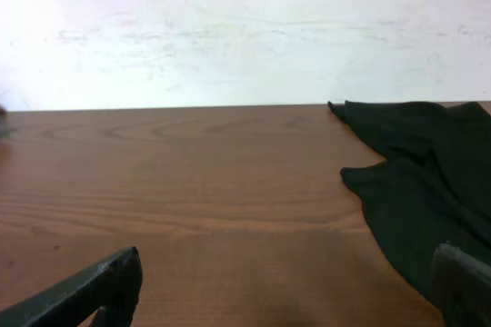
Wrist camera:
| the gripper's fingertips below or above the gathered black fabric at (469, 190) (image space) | below |
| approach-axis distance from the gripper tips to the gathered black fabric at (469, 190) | 238mm |
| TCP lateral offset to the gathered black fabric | 223mm right |
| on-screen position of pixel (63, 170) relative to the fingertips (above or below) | above |
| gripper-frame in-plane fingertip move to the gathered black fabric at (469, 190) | 223mm right, 107mm down |
